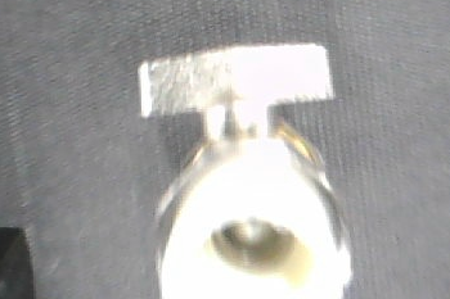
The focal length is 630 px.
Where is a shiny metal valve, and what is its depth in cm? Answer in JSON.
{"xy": [253, 254], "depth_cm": 16.3}
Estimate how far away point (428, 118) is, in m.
0.21
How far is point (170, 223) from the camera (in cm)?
13.5
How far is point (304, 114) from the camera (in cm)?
21.1
